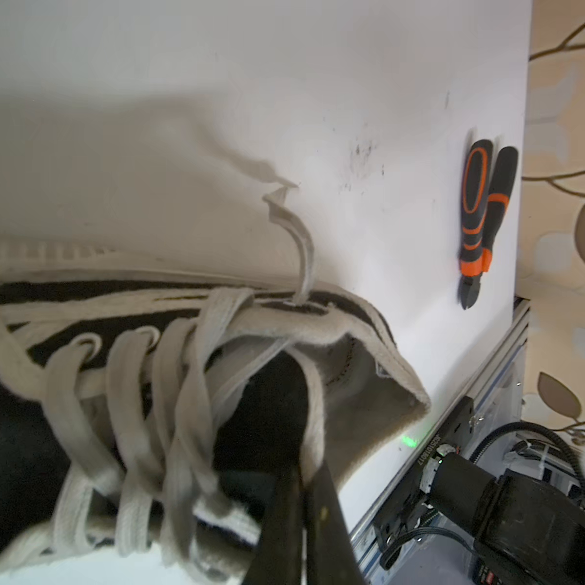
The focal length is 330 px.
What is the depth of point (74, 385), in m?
0.084
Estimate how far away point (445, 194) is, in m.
0.287
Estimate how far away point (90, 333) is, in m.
0.095
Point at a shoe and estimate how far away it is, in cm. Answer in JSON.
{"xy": [15, 350], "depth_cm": 8.5}
